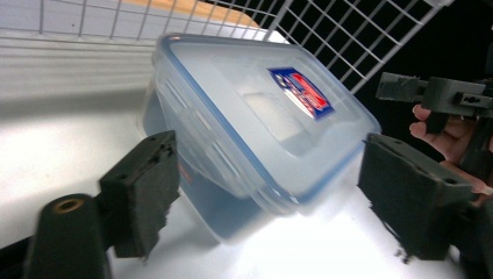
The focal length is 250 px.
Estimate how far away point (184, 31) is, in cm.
31.4
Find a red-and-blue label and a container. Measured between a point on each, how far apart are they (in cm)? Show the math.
Red-and-blue label: pixel (301, 91), depth ≈ 20.2 cm
Container: pixel (269, 121), depth ≈ 15.3 cm
Offset across the image ≈ 4.1 cm
Depth offset = 20.2 - 15.3 = 4.9 cm
Straight-line distance = sqrt(offset across the image^2 + depth offset^2) = sqrt(4.1^2 + 4.9^2) = 6.4 cm
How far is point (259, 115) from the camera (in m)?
0.152
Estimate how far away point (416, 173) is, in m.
0.078
